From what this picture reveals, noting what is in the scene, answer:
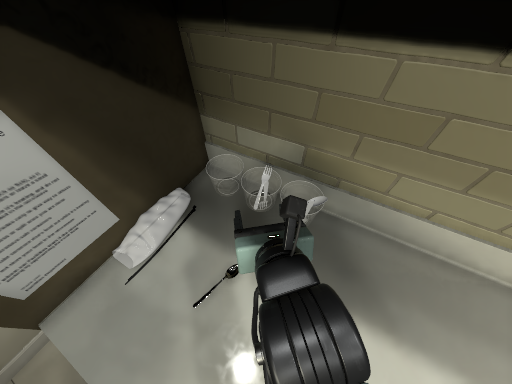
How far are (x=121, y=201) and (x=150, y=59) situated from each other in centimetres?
34.2

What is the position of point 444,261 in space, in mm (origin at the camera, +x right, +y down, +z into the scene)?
(507, 187, 492)

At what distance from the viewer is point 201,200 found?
2.047 feet

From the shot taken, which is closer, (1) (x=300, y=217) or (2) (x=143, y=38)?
(1) (x=300, y=217)

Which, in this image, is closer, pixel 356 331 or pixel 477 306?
pixel 356 331

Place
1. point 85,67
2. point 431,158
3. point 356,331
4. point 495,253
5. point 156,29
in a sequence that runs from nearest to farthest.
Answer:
point 356,331
point 85,67
point 431,158
point 156,29
point 495,253

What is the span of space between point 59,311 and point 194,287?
0.994 ft

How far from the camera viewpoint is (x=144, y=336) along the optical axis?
39.0 centimetres

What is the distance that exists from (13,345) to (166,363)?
4.269 feet

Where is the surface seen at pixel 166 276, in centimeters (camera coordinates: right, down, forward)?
(-22.9, 21.6, 46.8)

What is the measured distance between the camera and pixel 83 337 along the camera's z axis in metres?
0.389

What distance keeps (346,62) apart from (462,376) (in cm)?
63.2

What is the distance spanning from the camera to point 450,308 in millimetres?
423

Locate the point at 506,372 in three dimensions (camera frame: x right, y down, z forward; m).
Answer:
(0.487, 0.351, 0.355)

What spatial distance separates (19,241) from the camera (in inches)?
12.75

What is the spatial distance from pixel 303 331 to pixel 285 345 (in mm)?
17

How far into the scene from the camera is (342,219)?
576mm

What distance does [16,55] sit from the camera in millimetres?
252

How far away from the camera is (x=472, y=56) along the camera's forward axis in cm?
25.4

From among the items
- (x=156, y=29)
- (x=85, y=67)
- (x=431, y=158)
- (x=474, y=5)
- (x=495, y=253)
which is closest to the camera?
(x=474, y=5)

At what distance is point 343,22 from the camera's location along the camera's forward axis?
0.960 ft

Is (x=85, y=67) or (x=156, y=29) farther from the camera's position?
(x=156, y=29)

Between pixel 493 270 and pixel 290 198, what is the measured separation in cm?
62.4
